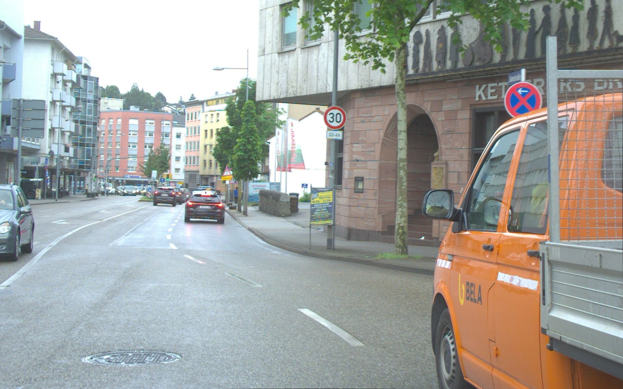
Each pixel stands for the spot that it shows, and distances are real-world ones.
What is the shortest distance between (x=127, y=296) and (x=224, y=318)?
2.59 meters

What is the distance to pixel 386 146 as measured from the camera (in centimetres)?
3220

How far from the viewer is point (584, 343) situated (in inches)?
176

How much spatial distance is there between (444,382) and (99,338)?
3916 millimetres

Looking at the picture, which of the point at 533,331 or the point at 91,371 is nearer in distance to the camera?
the point at 533,331

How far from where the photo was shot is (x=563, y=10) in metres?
24.8

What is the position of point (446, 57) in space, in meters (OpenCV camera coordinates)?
(3.56, -3.44, 28.95)

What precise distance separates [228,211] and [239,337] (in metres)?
40.2

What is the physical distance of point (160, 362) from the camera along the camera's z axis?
9.19 meters

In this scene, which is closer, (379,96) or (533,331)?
(533,331)

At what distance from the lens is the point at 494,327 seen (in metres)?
6.16

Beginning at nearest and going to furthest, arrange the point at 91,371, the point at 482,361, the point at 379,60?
the point at 482,361 → the point at 91,371 → the point at 379,60

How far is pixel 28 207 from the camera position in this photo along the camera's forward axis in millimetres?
21703

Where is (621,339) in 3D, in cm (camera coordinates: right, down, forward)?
(116, 55, 414)

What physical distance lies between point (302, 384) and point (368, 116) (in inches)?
994

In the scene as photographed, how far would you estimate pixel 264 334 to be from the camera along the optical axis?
1086cm

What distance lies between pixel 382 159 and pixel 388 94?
1.87 m

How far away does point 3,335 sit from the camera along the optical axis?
1066cm

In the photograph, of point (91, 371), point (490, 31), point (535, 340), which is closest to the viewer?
point (535, 340)

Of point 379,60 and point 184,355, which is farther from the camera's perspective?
point 379,60

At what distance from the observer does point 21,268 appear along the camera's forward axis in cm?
1824

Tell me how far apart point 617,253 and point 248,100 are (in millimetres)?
67132

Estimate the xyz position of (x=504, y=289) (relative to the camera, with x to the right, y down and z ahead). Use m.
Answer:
(1.05, 0.53, 6.00)
